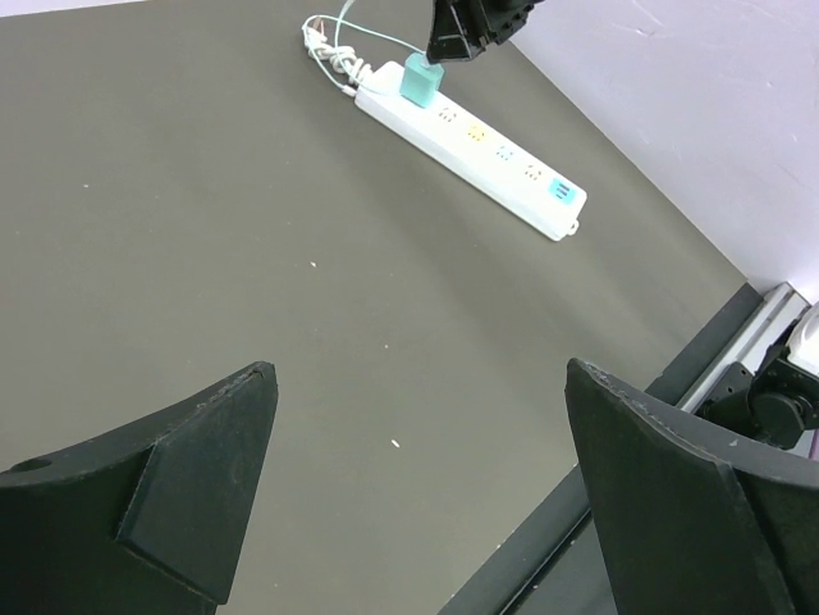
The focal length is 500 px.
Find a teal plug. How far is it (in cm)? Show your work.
Pixel: (422, 76)
Opposite edges: (404, 72), (438, 88)
Size in the image = sqrt((438 - 404)**2 + (88 - 72)**2) = 38 px
Actual size ~ 4.3 cm
Depth = focal length * actual size / size in the image = 500 * 4.3 / 38 = 56.6 cm
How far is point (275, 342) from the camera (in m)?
0.435
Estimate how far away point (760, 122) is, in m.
0.647
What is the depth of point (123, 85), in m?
0.517
